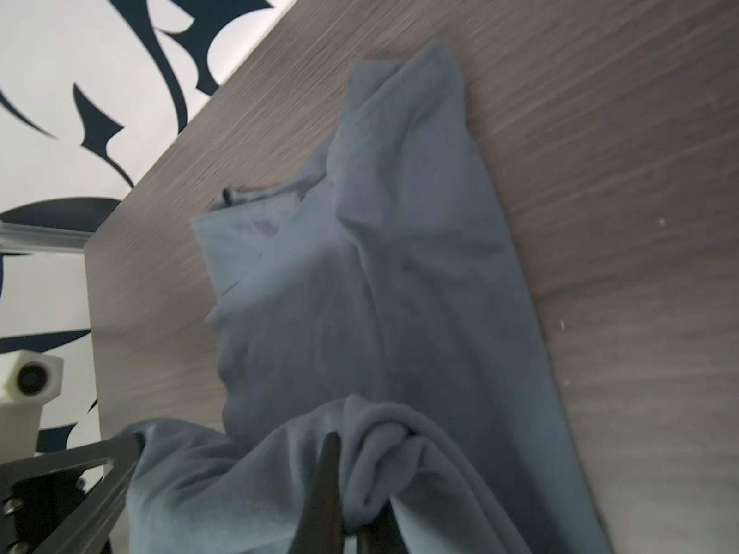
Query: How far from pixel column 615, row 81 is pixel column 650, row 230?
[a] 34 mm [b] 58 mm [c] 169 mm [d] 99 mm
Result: [b] 58 mm
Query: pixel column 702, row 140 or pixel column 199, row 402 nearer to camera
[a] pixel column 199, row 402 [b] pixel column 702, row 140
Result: [b] pixel column 702, row 140
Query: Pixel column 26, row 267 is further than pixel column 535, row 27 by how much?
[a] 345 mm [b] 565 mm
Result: [a] 345 mm
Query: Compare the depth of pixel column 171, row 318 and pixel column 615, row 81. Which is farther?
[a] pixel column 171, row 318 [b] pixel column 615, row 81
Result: [a] pixel column 171, row 318
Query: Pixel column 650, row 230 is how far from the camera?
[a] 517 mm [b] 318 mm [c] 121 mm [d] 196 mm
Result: [c] 121 mm
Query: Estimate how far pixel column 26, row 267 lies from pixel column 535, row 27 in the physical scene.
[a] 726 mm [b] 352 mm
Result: [a] 726 mm
